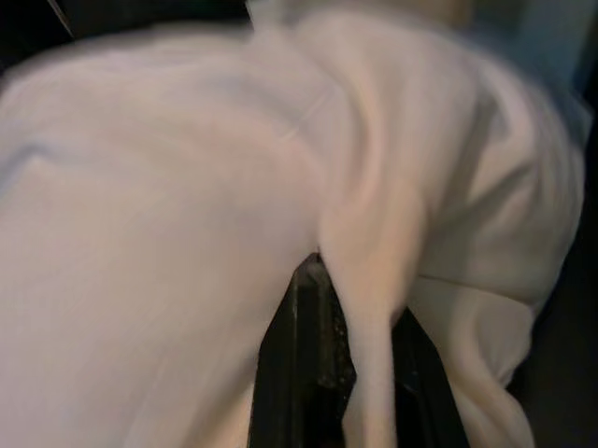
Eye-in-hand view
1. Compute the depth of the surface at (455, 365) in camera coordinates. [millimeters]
about 109 millimeters
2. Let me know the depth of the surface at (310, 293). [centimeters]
about 7.7 centimeters
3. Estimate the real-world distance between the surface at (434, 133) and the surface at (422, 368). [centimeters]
about 6.4 centimeters
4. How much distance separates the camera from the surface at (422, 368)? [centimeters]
about 6.8 centimeters
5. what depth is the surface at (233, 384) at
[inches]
about 3.3 inches
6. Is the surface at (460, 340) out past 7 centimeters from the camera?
yes
